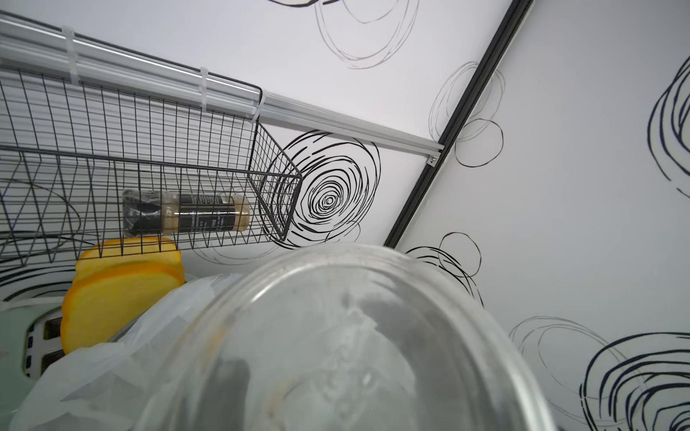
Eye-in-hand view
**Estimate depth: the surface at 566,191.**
19.5 inches

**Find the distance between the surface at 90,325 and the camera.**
9.7 inches

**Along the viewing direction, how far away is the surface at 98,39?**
9.1 inches

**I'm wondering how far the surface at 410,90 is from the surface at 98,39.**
19.2 inches

